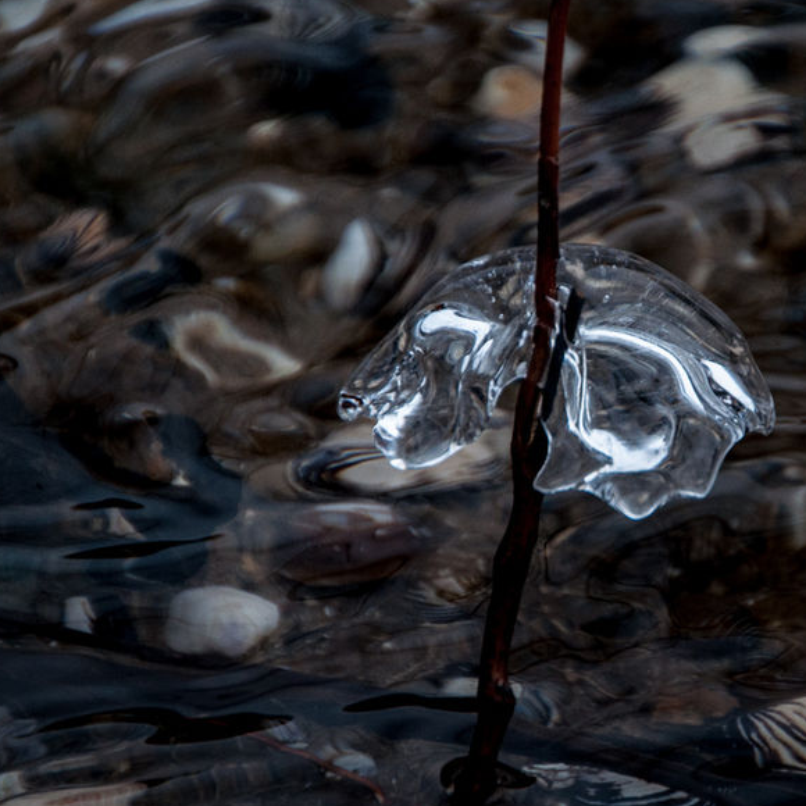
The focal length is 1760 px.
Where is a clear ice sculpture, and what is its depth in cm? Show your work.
Position in the image: (606, 391)
Edges: (368, 357), (769, 395)
Span in pixels = sqrt((769 - 368)^2 + (395 - 357)^2) = 403 px
Actual span: about 9.3 cm
Distance = focal length * actual span / span in pixels = 1760 * 9.3 / 403 = 40.6 cm
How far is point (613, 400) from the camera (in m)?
0.397
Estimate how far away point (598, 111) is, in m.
0.607
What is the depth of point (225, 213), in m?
0.594
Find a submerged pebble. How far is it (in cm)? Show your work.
Position in the image: (218, 621)
Edges: (166, 624), (278, 617)
Span in pixels = sqrt((278 - 166)^2 + (624 - 617)^2) = 112 px
Actual span: about 3.2 cm
Distance = focal length * actual span / span in pixels = 1760 * 3.2 / 112 = 50.3 cm
